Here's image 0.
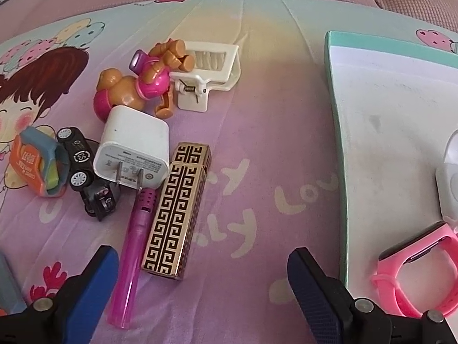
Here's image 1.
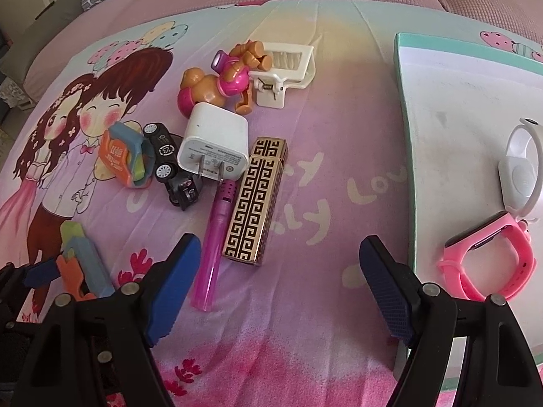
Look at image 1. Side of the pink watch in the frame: right.
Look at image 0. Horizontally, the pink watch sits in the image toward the right.
